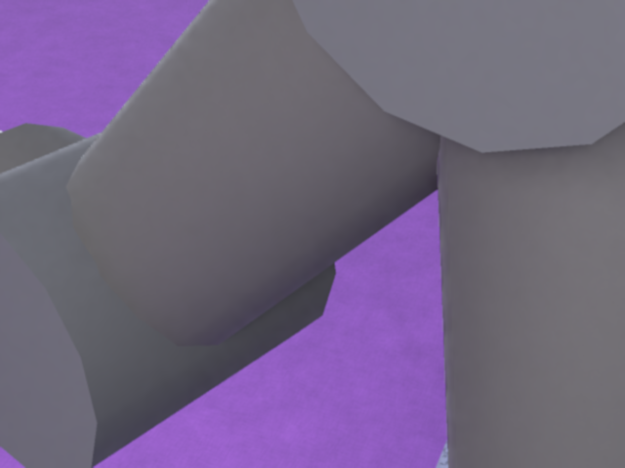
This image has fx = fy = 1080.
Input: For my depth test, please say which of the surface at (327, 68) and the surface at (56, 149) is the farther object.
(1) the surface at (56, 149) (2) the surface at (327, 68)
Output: (1) the surface at (56, 149)
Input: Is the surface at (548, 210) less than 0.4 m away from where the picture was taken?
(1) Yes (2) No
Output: (1) Yes
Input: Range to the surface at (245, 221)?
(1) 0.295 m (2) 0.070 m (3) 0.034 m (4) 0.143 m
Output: (1) 0.295 m
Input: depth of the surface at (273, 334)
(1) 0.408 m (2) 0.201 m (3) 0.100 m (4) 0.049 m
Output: (1) 0.408 m
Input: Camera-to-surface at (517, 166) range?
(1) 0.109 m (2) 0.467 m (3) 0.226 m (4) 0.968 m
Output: (3) 0.226 m
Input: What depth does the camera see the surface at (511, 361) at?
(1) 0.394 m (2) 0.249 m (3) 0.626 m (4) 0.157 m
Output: (2) 0.249 m
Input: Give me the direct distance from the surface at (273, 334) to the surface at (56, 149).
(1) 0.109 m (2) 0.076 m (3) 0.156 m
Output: (1) 0.109 m
